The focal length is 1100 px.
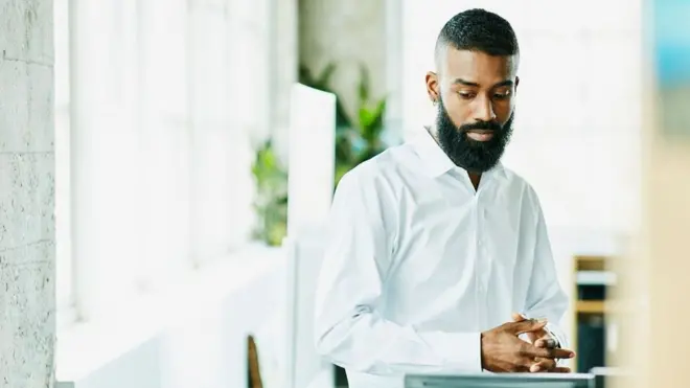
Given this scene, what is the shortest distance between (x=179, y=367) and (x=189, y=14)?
2.00 m

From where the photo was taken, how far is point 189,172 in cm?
529

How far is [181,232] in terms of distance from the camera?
507 cm

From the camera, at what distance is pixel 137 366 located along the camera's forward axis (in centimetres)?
342

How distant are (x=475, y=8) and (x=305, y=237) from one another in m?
0.99

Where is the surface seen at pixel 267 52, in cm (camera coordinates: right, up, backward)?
(-50, 90, -701)

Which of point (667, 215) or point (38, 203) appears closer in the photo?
point (667, 215)

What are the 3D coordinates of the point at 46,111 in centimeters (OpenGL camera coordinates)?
(-71, 20, -260)

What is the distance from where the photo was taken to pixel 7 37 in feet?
7.74

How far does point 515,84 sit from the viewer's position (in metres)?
2.28

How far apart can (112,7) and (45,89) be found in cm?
147

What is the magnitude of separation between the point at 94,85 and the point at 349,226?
1794 mm

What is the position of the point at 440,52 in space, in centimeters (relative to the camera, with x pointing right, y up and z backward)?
(20, 29, -223)

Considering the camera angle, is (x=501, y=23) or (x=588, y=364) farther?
(x=588, y=364)

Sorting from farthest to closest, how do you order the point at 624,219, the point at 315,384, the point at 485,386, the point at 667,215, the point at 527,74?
1. the point at 527,74
2. the point at 315,384
3. the point at 485,386
4. the point at 624,219
5. the point at 667,215

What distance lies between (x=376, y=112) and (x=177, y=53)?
164 cm

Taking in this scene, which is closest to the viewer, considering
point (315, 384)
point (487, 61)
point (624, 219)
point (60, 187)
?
point (624, 219)

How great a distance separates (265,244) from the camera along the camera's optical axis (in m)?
6.43

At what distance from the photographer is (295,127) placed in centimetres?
325

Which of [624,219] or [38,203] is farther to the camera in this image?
[38,203]

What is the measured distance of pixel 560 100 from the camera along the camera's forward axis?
6.18 metres

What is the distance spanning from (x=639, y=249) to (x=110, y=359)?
2.71 m

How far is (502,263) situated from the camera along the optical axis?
236 centimetres
